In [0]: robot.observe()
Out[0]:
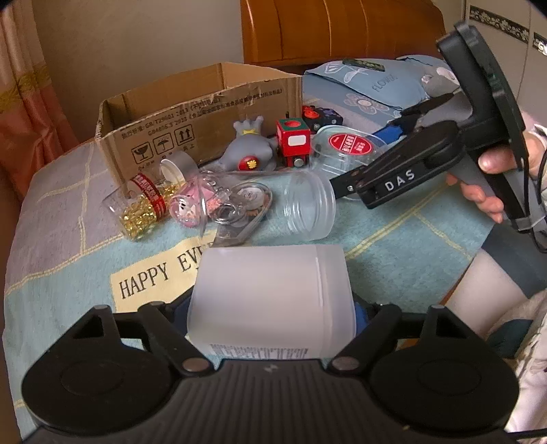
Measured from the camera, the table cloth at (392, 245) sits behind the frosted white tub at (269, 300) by 7.8 cm.
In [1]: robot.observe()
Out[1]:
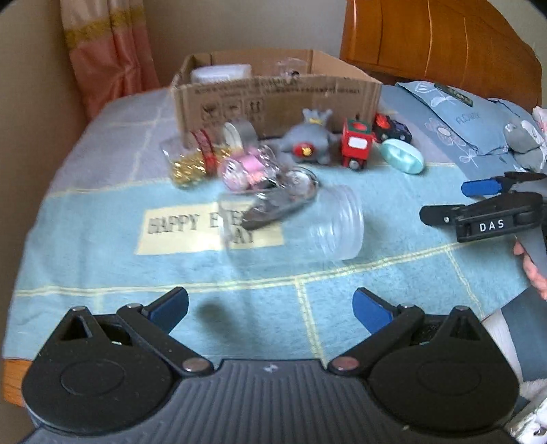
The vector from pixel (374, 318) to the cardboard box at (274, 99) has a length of 24.3 cm.
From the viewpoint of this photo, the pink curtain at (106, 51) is 43.4 cm away.
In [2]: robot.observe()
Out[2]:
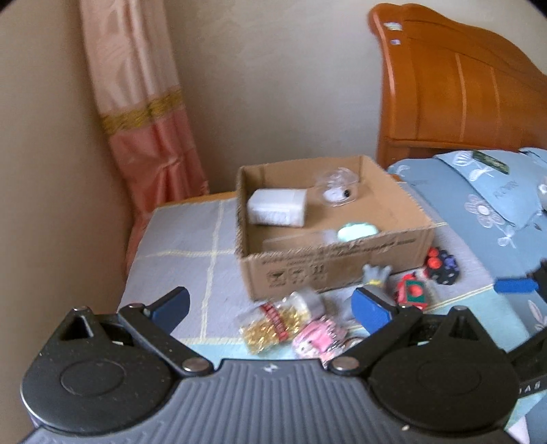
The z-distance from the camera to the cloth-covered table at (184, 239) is 41.7 cm.
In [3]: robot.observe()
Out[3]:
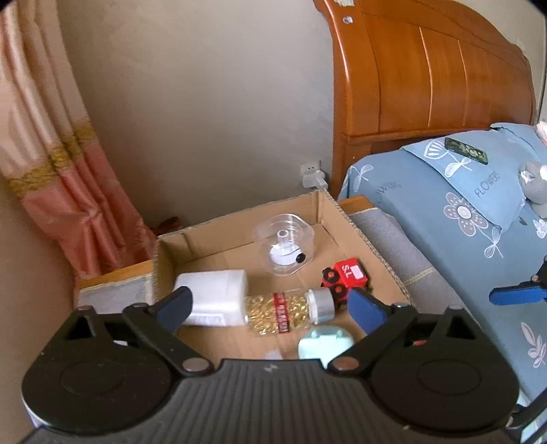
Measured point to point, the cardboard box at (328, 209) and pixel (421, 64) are 73.6 cm apart.
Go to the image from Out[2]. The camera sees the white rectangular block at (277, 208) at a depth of 37.6 cm.
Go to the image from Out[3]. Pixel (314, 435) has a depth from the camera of 3.6 cm.
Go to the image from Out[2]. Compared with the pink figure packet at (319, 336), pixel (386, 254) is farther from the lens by 4.9 cm.
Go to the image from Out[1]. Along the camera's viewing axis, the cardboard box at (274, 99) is 25.8 cm out.
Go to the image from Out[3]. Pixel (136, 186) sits 80.0 cm from the camera.
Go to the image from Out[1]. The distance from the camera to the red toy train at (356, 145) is 23.6 cm.
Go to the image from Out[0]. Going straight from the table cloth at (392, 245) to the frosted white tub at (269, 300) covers 12.9 cm.
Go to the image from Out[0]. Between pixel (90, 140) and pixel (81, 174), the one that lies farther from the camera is pixel (90, 140).
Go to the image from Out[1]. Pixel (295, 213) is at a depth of 22.0 cm.
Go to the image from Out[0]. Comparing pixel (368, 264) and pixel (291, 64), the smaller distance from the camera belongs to pixel (368, 264).
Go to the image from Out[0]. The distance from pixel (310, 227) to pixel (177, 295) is 11.1 cm.
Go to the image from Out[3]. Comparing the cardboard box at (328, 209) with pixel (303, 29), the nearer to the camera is the cardboard box at (328, 209).
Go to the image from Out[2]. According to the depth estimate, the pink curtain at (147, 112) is 53.0 cm from the camera.
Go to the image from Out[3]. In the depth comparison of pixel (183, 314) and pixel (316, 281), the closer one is pixel (183, 314).
